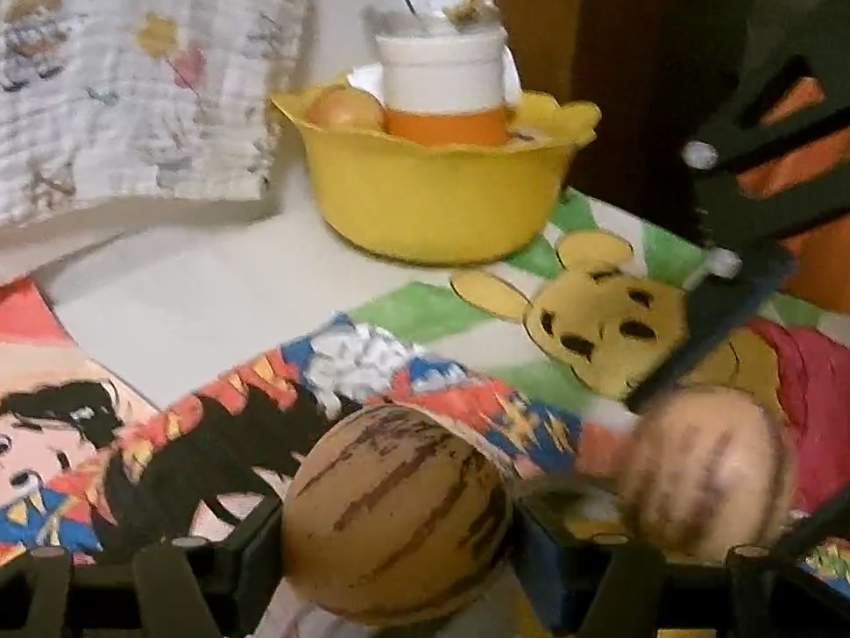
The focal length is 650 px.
The breadth of the brown oval fruit at (394, 523) is about 5.1 cm.
The brown oval fruit at (394, 523) sits 13.5 cm from the camera.
As the crow flies, the yellow bowl at (414, 203) to the brown oval fruit at (394, 523) is 27.9 cm.
